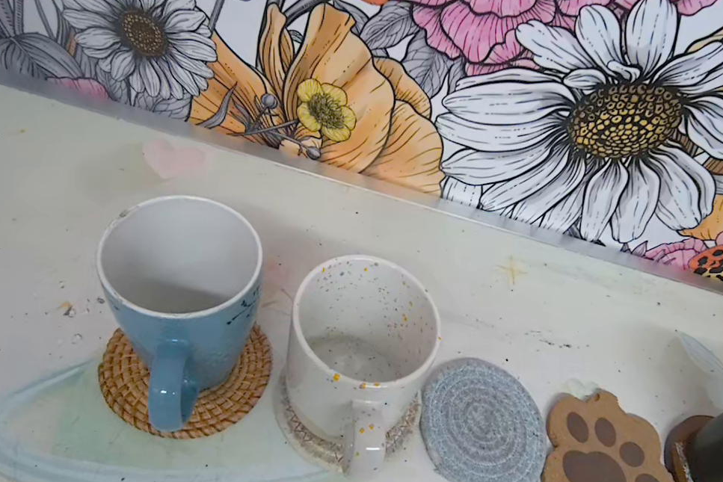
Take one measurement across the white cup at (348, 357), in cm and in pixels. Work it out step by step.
Actual span ≈ 11.2 cm
Opposite edges: (312, 430), (396, 265)
Span in pixels = √((396 − 312)² + (430 − 265)²) = 185 px
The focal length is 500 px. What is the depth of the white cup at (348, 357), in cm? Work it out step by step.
Distance = focal length × actual span ÷ span in pixels = 500 × 11.2 ÷ 185 = 30.3 cm
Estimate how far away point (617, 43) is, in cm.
43.4
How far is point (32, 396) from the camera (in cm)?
31.6
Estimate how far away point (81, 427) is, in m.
0.31
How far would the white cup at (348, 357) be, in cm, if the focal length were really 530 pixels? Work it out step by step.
Distance = focal length × actual span ÷ span in pixels = 530 × 11.2 ÷ 185 = 32.1 cm
